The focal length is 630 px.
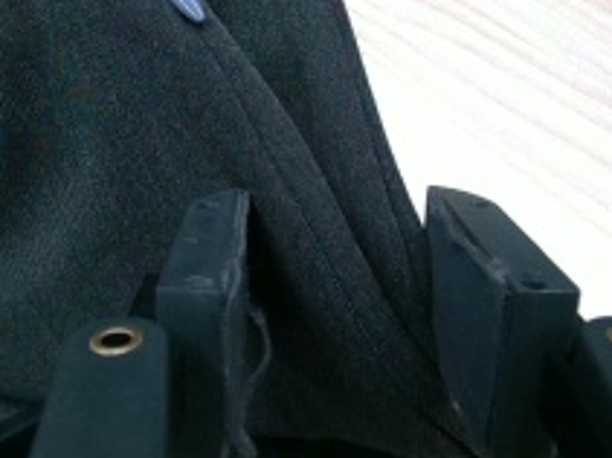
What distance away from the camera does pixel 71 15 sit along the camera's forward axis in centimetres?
11.0

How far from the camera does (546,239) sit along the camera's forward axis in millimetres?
196

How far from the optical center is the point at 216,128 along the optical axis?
104 millimetres

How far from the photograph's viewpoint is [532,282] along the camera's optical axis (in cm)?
7.4

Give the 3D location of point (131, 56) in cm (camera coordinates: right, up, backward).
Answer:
(-3.0, 3.0, -10.8)

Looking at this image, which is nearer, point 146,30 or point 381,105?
point 146,30

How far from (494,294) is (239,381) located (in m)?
0.03

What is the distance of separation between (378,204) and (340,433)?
0.04 m

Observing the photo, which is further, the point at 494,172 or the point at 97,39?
the point at 494,172

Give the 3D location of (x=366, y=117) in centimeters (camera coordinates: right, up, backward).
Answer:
(1.0, 1.9, -10.7)

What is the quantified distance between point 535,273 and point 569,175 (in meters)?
0.15

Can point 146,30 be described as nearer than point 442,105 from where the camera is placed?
Yes

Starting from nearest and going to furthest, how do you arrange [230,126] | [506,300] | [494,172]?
1. [506,300]
2. [230,126]
3. [494,172]

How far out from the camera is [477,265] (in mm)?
80

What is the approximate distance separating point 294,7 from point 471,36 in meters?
0.15

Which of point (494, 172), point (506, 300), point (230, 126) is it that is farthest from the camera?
point (494, 172)

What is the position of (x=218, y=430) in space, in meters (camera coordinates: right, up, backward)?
(-0.010, -0.023, -0.073)

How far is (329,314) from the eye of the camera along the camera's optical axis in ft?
0.33

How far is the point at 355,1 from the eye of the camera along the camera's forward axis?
0.26 meters

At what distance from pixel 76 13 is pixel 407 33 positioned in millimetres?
164

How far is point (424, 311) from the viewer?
100 millimetres

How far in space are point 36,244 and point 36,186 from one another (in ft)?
0.04

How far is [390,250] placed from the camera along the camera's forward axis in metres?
0.10
